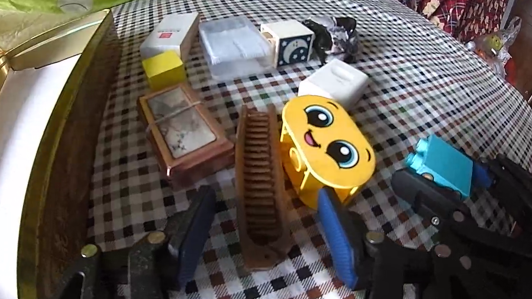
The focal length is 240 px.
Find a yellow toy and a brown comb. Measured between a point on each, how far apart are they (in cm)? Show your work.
Yellow toy: at (324, 148), depth ≈ 11.4 cm
Brown comb: at (261, 195), depth ≈ 11.5 cm
Offset in the image plane ≈ 3.9 cm
Depth offset = 11.5 - 11.4 = 0.1 cm
Total distance = √(offset in the image plane² + depth offset²) = √(3.9² + 0.1²) = 3.9 cm
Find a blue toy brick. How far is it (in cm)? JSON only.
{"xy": [437, 159], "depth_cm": 11.2}
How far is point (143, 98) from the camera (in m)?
0.150
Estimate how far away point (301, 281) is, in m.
0.098
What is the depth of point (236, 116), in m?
0.167
